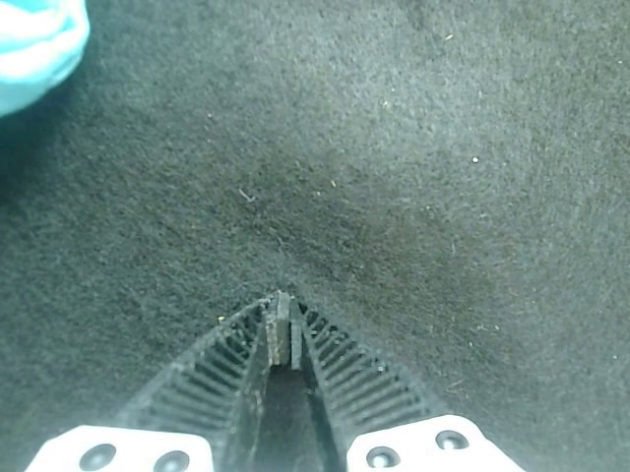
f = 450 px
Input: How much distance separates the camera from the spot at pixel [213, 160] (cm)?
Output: Somewhere near 14 centimetres.
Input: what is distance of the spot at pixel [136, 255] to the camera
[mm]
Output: That's 134 millimetres.
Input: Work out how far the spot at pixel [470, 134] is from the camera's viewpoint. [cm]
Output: Maybe 14 centimetres.
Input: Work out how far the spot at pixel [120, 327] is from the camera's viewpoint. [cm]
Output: That's 13 centimetres.
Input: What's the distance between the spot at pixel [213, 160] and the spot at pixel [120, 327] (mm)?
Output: They're about 57 millimetres apart.
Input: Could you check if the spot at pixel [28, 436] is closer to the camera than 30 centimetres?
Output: yep
